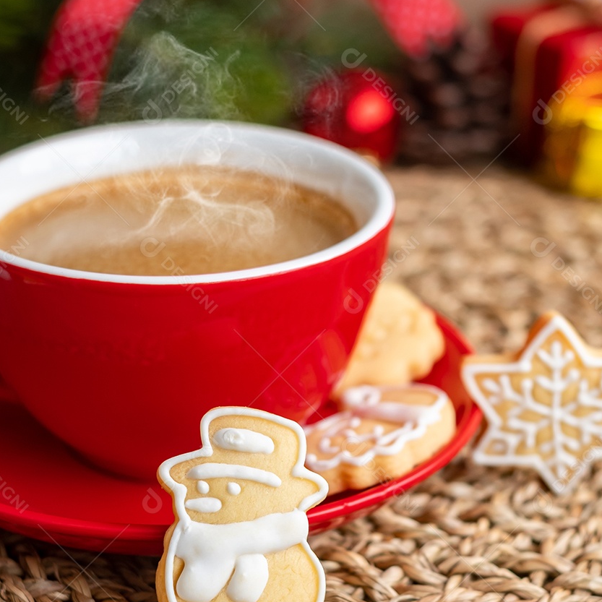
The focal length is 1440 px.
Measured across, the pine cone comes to 5cm.
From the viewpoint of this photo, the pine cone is 50cm away.
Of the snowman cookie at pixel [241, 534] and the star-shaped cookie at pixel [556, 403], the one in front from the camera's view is the snowman cookie.
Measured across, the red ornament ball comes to 3cm.
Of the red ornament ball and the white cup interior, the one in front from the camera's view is the white cup interior.
